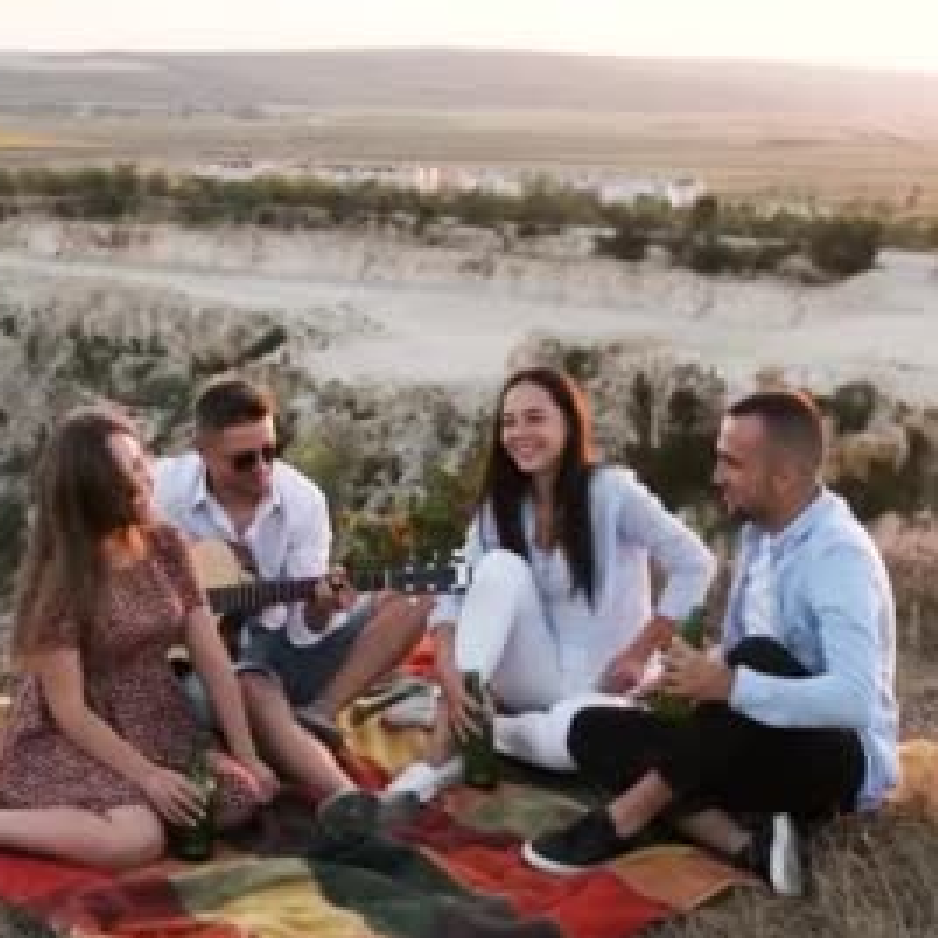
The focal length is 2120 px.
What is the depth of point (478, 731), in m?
5.93
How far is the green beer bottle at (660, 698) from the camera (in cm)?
540.8
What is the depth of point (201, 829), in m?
5.42
